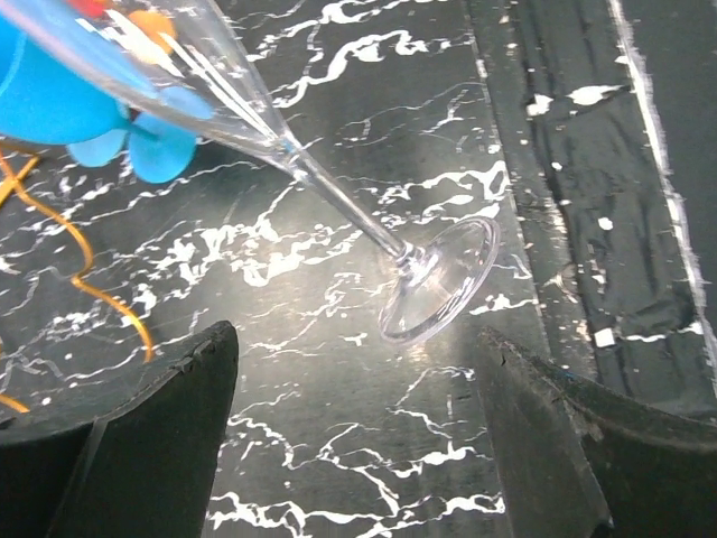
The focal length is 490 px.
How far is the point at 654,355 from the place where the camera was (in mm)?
303

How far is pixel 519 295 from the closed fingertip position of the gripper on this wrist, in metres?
0.212

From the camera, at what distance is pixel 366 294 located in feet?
1.193

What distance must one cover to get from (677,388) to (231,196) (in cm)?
35.2

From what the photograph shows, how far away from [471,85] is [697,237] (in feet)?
0.594

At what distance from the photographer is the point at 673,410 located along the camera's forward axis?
29.6cm

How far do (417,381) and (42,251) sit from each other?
38.4 centimetres

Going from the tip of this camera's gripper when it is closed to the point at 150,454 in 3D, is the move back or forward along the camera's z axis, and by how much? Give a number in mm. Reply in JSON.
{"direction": "back", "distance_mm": 62}

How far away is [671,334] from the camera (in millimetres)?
301

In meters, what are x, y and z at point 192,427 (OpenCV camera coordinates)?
(-0.037, 0.035, 0.107)

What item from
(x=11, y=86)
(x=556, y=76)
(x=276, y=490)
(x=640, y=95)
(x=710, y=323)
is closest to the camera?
(x=11, y=86)

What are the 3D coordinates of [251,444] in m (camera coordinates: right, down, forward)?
(-0.085, 0.139, 0.381)

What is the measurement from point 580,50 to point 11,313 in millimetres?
552

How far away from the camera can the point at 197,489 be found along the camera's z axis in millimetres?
111

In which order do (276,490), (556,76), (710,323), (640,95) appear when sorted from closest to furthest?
(710,323) → (640,95) → (556,76) → (276,490)

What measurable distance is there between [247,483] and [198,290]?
161 mm

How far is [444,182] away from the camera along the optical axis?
0.353 m

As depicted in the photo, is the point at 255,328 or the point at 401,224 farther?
the point at 255,328

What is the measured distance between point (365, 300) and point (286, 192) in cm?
11.1

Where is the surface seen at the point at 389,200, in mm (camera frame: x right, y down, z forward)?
(23, -52, 365)

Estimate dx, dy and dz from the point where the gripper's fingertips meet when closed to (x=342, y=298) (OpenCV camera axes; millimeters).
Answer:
(-11, 3, 220)

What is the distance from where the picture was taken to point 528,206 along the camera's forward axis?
33.6 centimetres

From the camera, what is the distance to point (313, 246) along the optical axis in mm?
380

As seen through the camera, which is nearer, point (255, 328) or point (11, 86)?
point (11, 86)

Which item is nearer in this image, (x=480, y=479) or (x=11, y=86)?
(x=11, y=86)

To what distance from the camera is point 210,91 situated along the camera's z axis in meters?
0.158

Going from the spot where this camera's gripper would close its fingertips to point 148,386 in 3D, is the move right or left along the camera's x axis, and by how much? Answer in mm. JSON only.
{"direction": "left", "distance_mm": 39}
